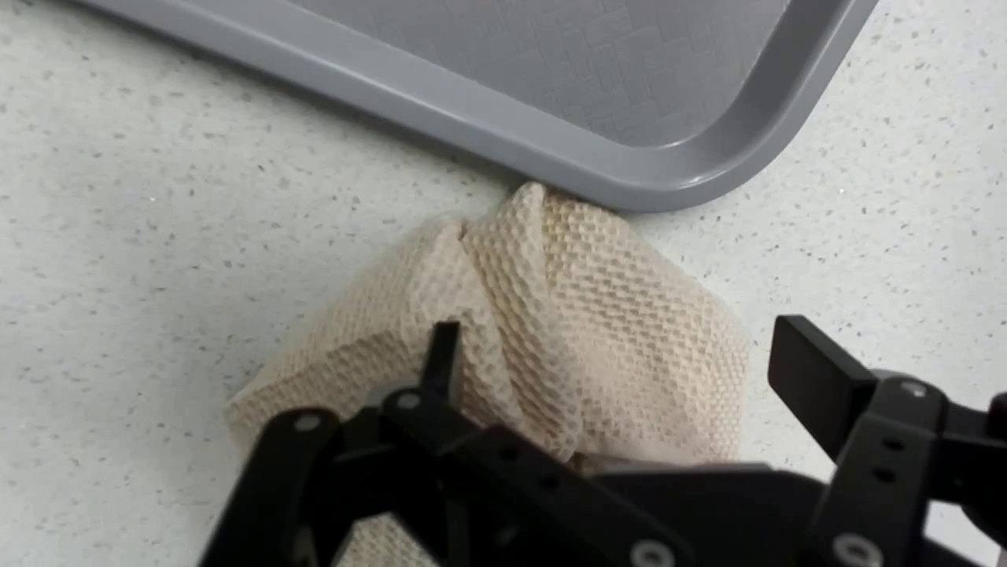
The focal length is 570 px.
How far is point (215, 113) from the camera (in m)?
0.196
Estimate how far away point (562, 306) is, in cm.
20.4
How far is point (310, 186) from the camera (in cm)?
21.0
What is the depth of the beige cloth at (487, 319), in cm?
22.5
